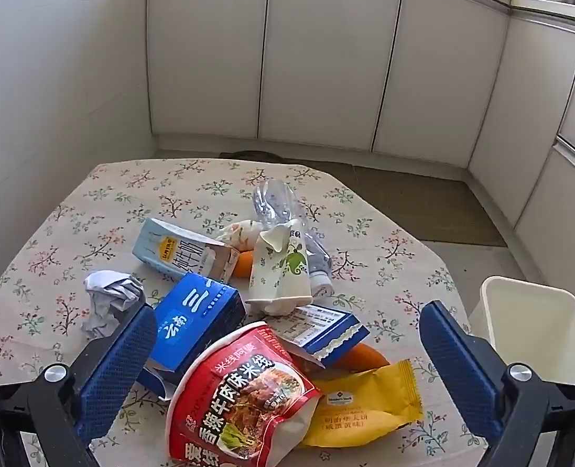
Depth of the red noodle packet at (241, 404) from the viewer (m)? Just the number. 0.205
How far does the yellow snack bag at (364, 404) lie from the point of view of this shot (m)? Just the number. 0.249
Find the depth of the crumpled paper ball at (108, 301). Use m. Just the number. 0.255
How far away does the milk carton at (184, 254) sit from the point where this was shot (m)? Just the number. 0.343
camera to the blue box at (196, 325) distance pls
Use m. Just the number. 0.273
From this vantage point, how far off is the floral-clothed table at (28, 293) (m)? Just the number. 0.303
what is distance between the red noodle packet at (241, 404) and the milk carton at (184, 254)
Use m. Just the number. 0.188
